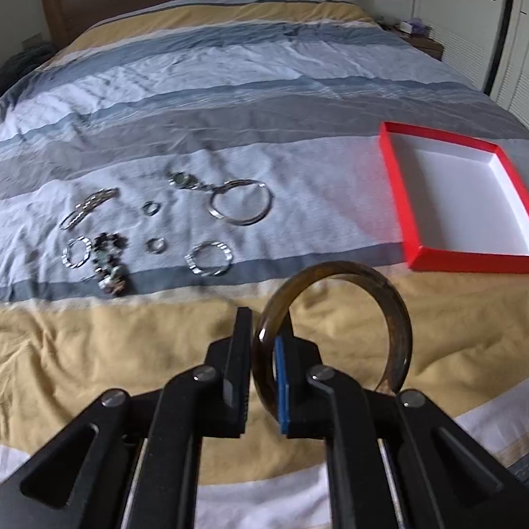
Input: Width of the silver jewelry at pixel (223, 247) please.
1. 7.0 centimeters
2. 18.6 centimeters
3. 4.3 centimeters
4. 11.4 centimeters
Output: 3. 4.3 centimeters
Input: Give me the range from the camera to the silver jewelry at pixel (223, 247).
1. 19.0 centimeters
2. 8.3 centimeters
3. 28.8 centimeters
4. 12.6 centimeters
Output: 3. 28.8 centimeters
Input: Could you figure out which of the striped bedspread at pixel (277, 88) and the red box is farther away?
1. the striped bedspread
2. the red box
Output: 1. the striped bedspread
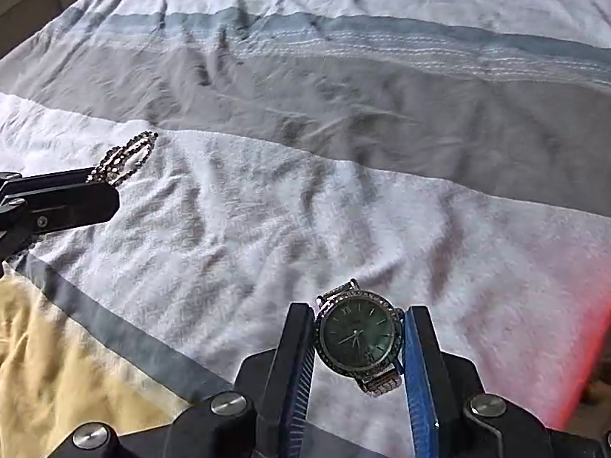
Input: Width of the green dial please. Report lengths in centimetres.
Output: 1.8 centimeters
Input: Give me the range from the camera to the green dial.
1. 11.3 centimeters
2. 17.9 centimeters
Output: 1. 11.3 centimeters
